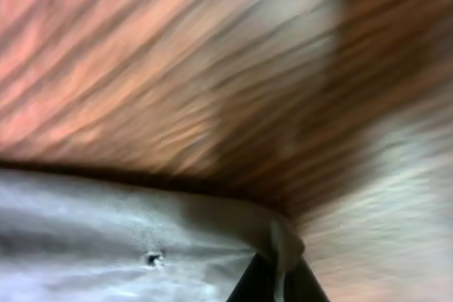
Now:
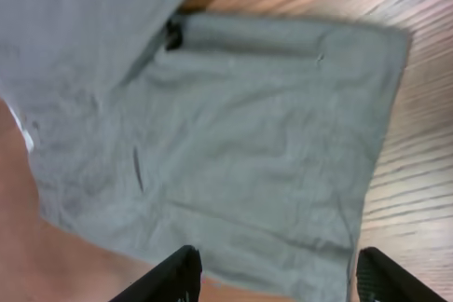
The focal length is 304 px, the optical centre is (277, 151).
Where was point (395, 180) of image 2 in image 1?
out of view
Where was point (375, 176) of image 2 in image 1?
out of view
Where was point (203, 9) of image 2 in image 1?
out of view
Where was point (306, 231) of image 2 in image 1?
out of view
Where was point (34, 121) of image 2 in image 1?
out of view
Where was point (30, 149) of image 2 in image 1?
out of view
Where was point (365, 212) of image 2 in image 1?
out of view
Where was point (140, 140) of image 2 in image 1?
out of view
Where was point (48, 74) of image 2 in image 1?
out of view
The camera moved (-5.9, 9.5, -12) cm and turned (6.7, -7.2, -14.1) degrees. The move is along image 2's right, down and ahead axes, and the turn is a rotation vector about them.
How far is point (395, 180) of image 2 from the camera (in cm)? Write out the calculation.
In image 1: out of view, so can't triangulate
Estimated depth ≈ 23.8 cm
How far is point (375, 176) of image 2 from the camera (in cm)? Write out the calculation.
In image 1: out of view, so can't triangulate
Estimated depth ≈ 24.5 cm
